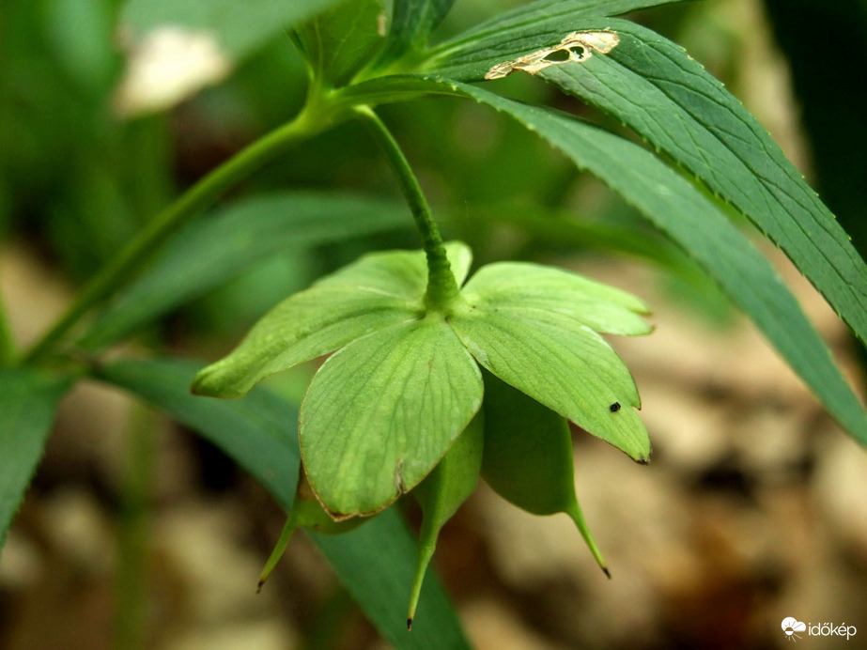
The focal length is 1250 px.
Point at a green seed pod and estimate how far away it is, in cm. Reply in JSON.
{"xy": [446, 496], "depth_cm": 11.3}
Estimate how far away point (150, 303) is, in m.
0.17
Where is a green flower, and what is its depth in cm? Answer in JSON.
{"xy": [433, 366], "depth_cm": 11.2}
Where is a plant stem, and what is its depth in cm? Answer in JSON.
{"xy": [179, 218], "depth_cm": 13.5}
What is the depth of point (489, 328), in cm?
11.6
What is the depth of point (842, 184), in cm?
16.9
